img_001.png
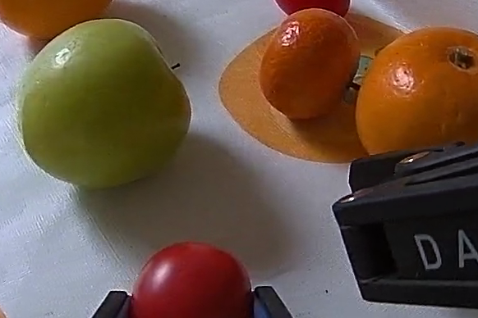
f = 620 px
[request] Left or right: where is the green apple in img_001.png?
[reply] Left
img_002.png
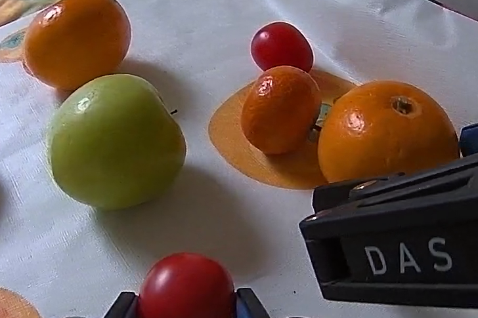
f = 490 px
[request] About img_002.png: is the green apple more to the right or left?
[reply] Left
